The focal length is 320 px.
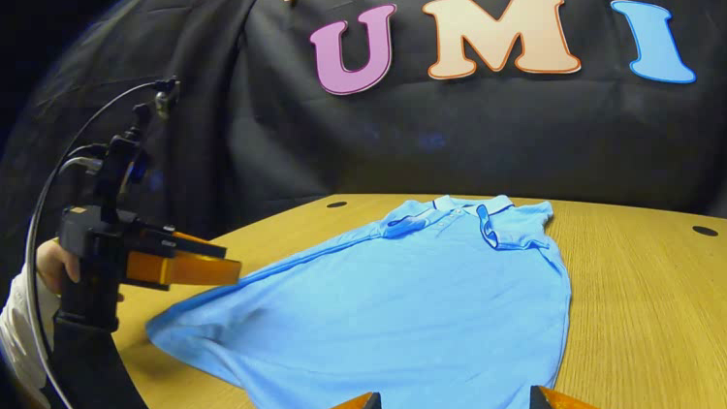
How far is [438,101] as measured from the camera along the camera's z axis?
727mm

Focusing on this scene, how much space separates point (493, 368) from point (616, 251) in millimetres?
286

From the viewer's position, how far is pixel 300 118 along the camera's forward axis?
949mm

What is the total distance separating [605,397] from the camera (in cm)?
10.8

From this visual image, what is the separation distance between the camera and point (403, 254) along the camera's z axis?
0.41 meters

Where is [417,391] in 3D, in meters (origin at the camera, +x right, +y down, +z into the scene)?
(0.029, 0.137, 0.167)

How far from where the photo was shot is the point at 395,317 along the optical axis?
0.27 meters

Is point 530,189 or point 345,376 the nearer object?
point 345,376

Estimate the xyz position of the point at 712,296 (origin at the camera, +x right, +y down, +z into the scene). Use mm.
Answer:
(351, 85, 148)

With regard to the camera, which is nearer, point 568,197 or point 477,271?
point 477,271

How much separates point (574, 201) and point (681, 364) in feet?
1.91

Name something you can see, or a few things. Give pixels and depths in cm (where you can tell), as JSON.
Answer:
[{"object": "table", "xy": [702, 332], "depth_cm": 11.5}, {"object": "white sleeve", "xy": [17, 332]}, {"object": "shirt", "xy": [410, 314], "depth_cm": 26.8}]

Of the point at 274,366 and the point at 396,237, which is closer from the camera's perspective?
the point at 274,366

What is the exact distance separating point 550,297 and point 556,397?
17.9 cm

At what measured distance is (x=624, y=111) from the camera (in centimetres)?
48.1

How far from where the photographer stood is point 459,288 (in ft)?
0.98

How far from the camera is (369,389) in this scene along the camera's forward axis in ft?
0.58

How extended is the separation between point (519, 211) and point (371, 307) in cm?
34.7
